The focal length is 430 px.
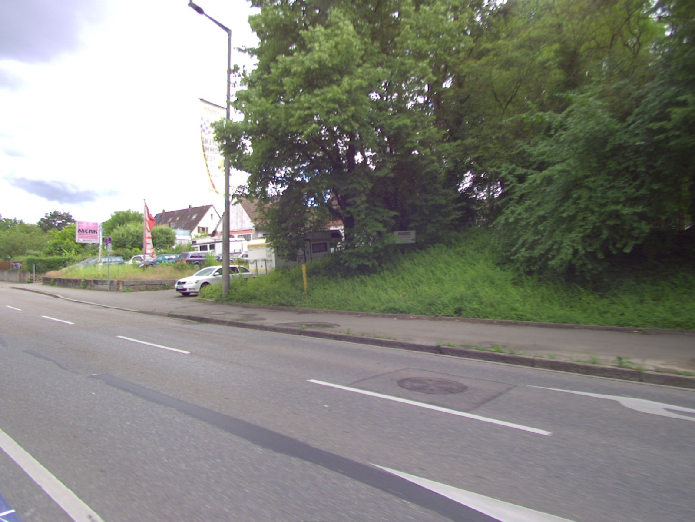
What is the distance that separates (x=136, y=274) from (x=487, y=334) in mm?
25063

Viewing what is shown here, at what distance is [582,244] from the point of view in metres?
10.7

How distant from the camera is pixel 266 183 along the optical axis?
16.3 m

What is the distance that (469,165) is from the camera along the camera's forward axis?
16.1 meters

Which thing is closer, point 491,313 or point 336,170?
point 491,313

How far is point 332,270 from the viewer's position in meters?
18.4

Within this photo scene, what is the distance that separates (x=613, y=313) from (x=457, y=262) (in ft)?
17.6

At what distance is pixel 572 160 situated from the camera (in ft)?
38.6

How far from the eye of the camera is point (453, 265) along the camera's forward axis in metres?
14.9

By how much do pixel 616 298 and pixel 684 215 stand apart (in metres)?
3.12

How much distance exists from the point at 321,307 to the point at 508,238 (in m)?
6.40

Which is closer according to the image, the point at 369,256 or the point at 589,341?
the point at 589,341

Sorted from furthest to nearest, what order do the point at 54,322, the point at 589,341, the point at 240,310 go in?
1. the point at 240,310
2. the point at 54,322
3. the point at 589,341

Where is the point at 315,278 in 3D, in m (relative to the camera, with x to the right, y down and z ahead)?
(-1.31, 0.68, 17.58)

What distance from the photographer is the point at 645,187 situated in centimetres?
1044

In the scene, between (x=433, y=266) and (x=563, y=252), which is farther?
(x=433, y=266)

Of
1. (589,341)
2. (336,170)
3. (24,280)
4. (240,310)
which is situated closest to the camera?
(589,341)

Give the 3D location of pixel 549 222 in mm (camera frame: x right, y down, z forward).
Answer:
(5183, -964, 11612)

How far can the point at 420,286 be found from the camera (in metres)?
13.1

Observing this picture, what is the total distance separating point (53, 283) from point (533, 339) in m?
35.9

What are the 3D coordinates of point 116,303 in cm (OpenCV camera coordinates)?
(-1025, 184, 1851)

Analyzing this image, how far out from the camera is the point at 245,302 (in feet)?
54.0

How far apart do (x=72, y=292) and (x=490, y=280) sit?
79.3 ft
